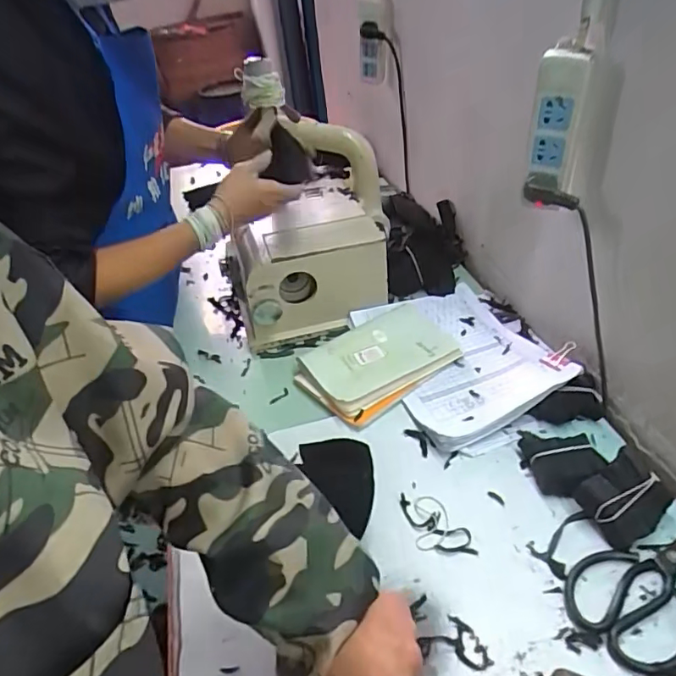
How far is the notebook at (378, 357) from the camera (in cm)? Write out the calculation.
Edges: (319, 402), (432, 320)
Actual span ≈ 20.6 cm
Apparent span = sqrt((432 - 319)^2 + (402 - 320)^2) = 140 px
Focal length ≈ 530 px
Distance from the camera = focal length * actual span / apparent span = 530 * 20.6 / 140 = 78.0 cm
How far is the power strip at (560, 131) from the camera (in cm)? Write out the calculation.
Edges: (571, 43), (558, 196)
Actual span ≈ 17.2 cm
Apparent span = sqrt((571 - 558)^2 + (196 - 43)^2) = 154 px
Distance from the camera = focal length * actual span / apparent span = 530 * 17.2 / 154 = 59.2 cm
